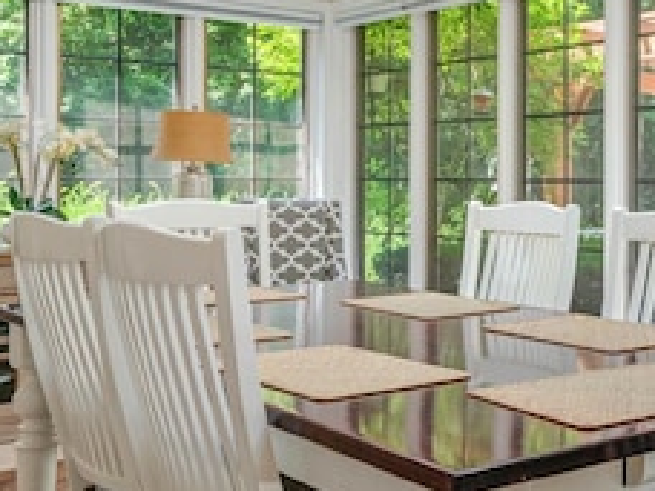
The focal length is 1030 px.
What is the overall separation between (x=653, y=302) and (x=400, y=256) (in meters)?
3.15

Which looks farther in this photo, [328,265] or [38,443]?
[328,265]

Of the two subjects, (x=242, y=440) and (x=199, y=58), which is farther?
(x=199, y=58)

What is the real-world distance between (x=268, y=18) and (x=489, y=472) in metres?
4.86

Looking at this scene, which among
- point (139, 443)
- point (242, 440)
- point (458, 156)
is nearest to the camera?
point (242, 440)

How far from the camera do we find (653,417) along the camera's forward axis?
1476mm

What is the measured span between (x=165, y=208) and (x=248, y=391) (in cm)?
175

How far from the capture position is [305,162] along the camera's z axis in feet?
20.1

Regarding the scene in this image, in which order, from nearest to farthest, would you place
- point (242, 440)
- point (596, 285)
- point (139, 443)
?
point (242, 440), point (139, 443), point (596, 285)

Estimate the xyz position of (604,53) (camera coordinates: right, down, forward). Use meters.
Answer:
(1.17, -0.82, 4.21)

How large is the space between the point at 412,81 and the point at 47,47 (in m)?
1.78

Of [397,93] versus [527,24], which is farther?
[397,93]

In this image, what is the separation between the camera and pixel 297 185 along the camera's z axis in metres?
6.11

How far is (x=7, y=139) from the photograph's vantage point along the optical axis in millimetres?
4805

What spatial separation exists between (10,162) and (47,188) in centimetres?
34

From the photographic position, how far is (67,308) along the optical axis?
6.85 feet

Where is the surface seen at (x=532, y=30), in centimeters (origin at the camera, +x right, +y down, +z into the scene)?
(96, -102, 474)

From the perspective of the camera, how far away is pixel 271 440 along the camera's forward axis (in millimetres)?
1637

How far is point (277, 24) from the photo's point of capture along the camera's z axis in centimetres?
593

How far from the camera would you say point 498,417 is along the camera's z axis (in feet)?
5.11

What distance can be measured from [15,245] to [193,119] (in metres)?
2.80

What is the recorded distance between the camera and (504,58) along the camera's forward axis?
16.0ft

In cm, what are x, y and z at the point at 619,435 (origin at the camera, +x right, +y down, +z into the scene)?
(40, 27, 141)
